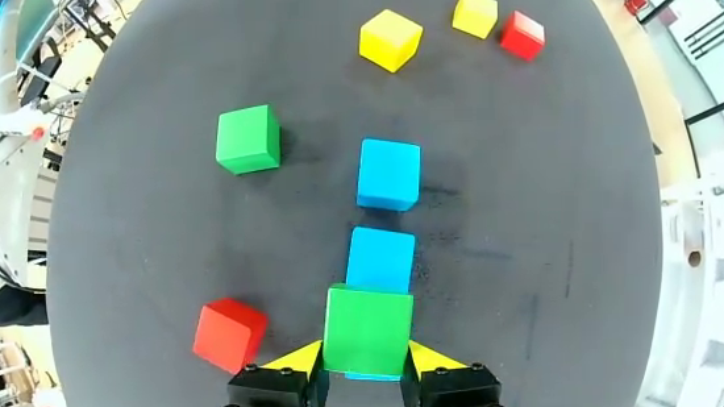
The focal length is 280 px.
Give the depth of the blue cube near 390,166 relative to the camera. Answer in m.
Around 0.130m.
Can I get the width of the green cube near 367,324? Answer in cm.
I'd say 2.8cm.
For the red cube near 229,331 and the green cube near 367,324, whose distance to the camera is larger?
My answer is the red cube.
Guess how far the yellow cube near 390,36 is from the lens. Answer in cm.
I'd estimate 13.6cm.
